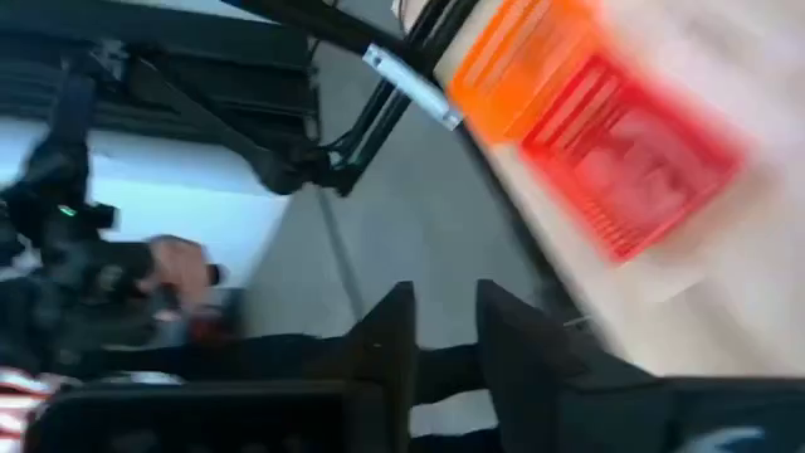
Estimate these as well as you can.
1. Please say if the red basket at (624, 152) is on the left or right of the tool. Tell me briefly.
My answer: right.
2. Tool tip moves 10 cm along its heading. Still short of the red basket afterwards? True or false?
True
